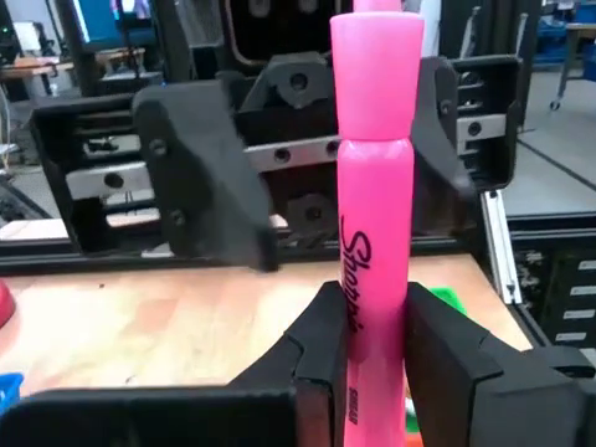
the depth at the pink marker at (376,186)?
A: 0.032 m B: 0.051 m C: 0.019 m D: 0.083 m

D

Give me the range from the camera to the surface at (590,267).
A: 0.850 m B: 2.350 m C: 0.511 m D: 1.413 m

C

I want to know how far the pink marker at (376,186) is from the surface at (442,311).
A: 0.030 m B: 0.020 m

A

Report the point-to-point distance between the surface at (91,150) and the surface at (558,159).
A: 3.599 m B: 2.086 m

A

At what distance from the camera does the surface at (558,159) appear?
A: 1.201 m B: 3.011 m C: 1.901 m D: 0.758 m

B

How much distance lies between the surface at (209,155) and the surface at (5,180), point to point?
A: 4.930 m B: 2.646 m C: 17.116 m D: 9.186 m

B

